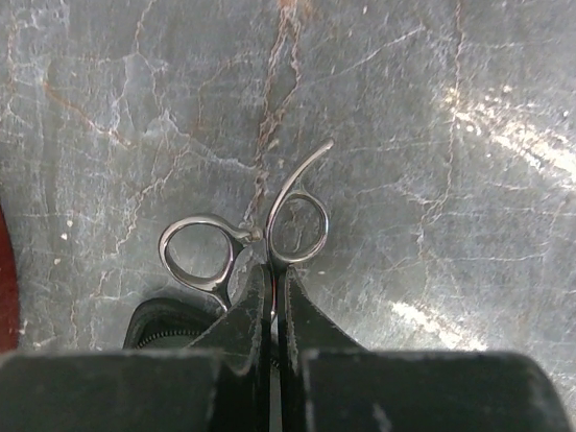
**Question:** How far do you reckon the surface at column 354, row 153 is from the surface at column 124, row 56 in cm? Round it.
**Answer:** Estimated: 9 centimeters.

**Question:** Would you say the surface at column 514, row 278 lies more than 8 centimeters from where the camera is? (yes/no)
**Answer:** yes

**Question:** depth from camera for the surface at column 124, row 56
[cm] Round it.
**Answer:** Estimated at 15 centimeters.

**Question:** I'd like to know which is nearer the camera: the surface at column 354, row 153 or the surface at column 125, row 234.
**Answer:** It's the surface at column 354, row 153.

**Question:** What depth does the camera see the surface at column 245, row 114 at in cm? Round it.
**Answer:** The surface at column 245, row 114 sits about 14 centimeters away.

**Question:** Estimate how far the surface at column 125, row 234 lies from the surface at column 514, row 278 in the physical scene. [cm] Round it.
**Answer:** Looks like 15 centimeters.

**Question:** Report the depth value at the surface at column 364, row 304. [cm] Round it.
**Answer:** Close to 15 centimeters.

